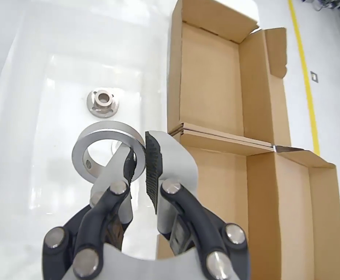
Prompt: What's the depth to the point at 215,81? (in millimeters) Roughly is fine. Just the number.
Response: 427

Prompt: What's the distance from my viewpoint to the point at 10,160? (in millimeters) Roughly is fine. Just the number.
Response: 233

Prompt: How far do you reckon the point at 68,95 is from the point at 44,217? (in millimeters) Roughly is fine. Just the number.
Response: 197

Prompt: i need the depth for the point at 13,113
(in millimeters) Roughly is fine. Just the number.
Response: 246

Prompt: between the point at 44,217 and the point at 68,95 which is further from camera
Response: point at 68,95

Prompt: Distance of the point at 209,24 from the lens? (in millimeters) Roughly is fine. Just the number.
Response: 446

